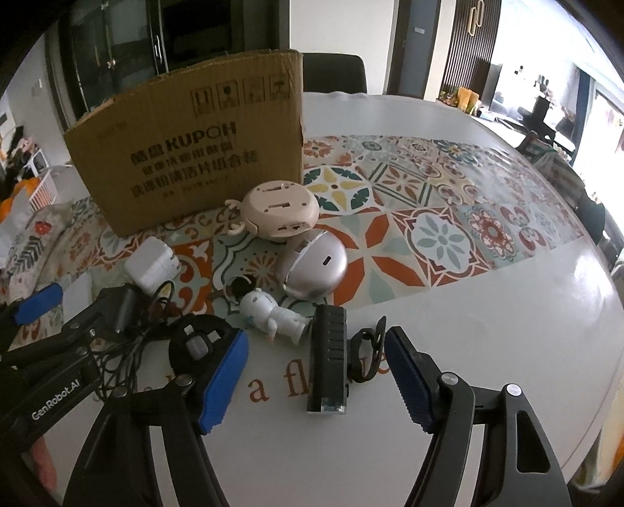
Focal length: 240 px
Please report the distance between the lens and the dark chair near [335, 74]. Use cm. 60
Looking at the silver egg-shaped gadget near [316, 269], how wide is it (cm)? 5
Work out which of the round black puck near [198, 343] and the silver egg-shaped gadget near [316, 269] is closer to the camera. round black puck
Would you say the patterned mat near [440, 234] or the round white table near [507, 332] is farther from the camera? patterned mat
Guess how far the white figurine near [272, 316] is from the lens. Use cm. 16
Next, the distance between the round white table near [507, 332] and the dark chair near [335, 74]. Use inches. 33
